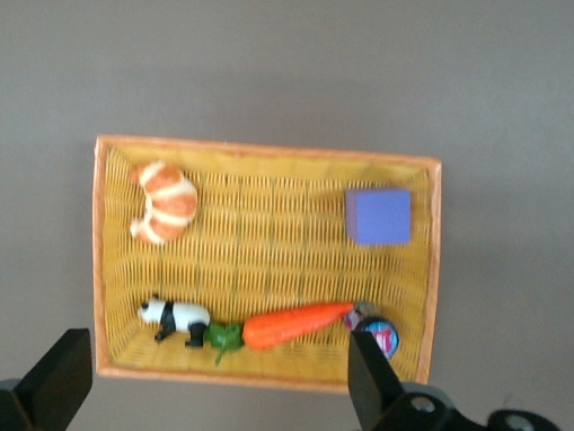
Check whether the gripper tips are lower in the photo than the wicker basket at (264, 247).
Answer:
Yes.
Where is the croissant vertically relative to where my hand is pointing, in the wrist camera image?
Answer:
Up: 2.4 centimetres.
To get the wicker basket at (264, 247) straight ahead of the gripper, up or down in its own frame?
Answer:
Down.
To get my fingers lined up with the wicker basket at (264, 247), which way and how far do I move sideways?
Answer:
Right: 3.2 centimetres.
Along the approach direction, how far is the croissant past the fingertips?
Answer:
34.8 centimetres.
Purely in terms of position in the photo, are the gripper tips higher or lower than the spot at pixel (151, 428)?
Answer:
Higher.
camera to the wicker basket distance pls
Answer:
56.2 centimetres.
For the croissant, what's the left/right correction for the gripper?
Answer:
Left: 7.8 centimetres.
